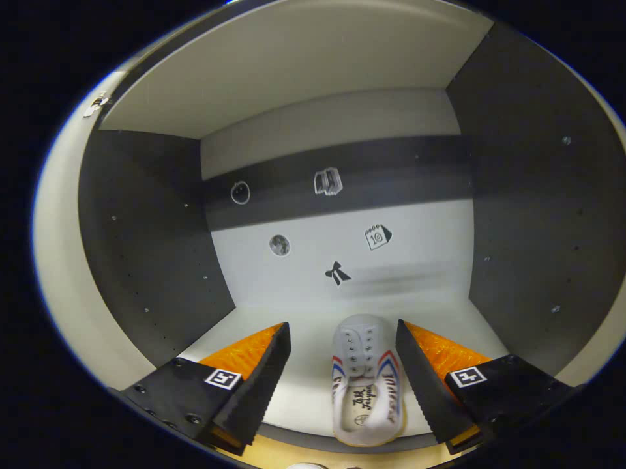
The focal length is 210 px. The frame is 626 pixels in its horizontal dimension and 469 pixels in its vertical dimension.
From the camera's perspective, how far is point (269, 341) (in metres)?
0.117

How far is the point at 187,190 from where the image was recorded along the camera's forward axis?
33.4cm

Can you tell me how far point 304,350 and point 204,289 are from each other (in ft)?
0.745

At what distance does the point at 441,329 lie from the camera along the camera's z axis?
24.6 centimetres

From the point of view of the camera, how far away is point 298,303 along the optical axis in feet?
1.237

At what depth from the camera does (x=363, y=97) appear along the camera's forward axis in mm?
254

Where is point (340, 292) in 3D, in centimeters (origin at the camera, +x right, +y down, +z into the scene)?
(4.6, 11.4, 34.6)

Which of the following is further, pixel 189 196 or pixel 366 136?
pixel 189 196

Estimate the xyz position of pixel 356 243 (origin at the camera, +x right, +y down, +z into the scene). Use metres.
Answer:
(0.067, 0.016, 0.317)

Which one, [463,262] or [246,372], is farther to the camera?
[463,262]

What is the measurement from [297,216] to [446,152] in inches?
10.26

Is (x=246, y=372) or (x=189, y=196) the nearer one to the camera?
(x=246, y=372)

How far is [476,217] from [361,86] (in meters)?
0.295

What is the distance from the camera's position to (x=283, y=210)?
0.335 metres

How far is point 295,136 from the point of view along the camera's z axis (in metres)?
0.300

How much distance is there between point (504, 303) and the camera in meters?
0.164

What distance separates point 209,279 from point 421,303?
1.330 ft

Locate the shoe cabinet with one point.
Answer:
[139,228]
